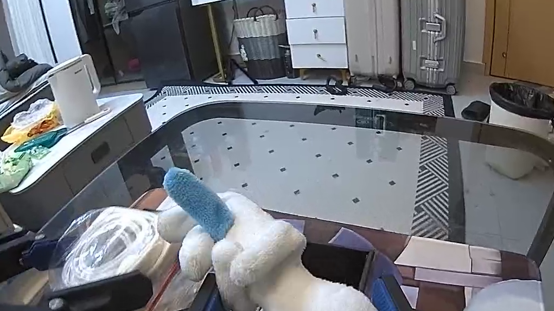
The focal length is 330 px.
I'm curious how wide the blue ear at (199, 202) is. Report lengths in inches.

0.5in

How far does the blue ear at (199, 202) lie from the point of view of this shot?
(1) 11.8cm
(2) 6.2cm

1

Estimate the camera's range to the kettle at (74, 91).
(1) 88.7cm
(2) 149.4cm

1

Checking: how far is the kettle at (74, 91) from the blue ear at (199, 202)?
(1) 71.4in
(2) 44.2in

2

